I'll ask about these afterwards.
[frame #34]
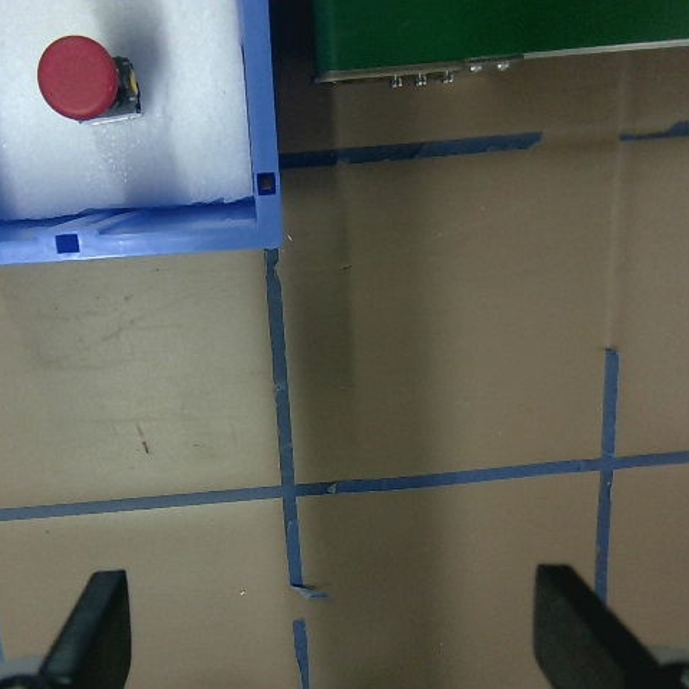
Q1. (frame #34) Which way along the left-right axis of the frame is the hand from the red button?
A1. right

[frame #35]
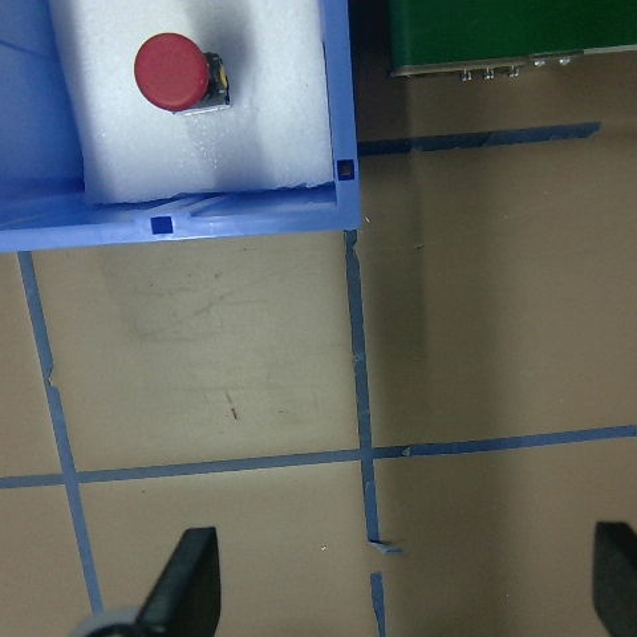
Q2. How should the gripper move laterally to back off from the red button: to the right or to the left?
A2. right

